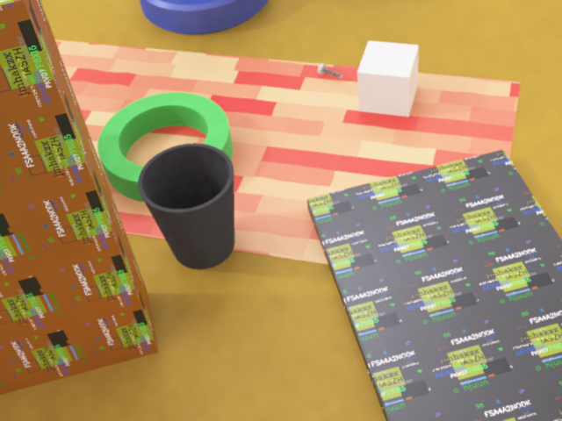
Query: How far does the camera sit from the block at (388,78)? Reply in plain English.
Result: The camera sees the block at (388,78) at a depth of 69.9 cm.
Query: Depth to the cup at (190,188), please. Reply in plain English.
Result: The cup at (190,188) lies at roughly 64.0 cm from the camera.
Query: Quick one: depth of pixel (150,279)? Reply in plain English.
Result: Seen from the camera, pixel (150,279) lies at a depth of 63.4 cm.
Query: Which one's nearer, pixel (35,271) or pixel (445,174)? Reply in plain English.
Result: Between pixel (35,271) and pixel (445,174), the lens is nearest to pixel (35,271).
